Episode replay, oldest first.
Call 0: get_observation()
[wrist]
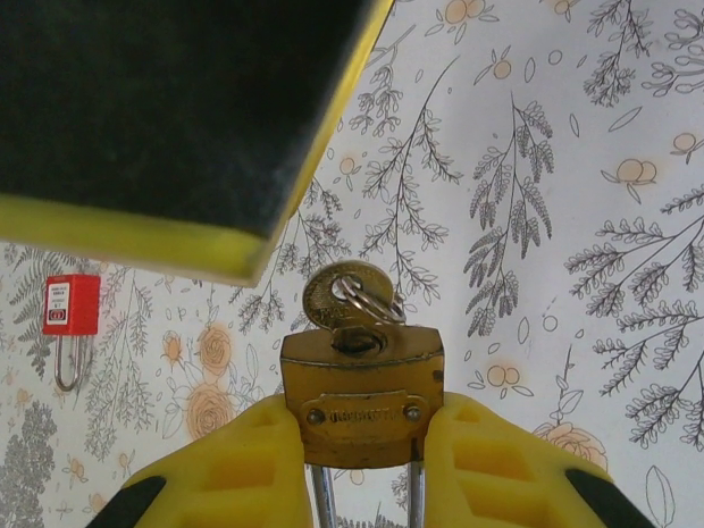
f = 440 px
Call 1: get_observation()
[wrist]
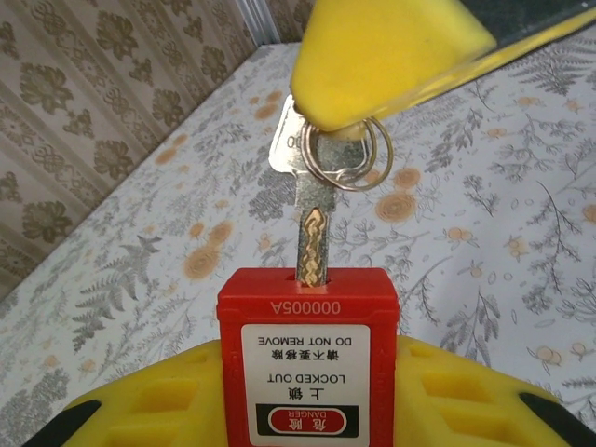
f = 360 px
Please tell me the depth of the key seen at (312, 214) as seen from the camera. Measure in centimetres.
8.3 cm

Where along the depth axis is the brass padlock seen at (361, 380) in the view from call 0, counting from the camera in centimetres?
7.7 cm

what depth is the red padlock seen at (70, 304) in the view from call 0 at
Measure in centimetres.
32.3 cm

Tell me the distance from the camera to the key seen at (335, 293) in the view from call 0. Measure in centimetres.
8.1 cm

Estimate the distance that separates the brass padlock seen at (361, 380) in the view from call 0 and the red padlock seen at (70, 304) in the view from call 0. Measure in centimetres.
32.2 cm

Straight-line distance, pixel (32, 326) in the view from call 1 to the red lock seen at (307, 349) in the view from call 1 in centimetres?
50.3 cm

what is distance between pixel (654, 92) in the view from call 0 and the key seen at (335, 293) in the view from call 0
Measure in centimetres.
17.2 cm

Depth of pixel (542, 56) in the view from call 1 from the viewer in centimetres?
43.4 cm

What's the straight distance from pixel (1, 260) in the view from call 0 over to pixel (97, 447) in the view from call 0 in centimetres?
22.3 cm

